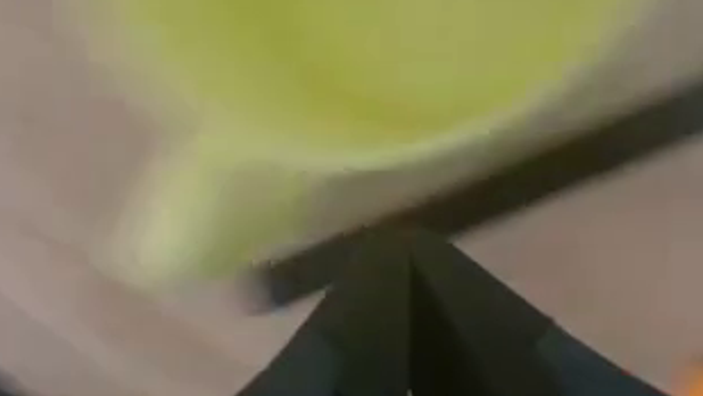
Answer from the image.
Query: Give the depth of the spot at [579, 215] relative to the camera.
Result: About 12.5 inches.
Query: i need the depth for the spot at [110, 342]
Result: About 15.5 inches.
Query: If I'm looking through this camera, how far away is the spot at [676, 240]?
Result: About 12.1 inches.
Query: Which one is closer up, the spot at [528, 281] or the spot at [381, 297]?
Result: The spot at [381, 297].
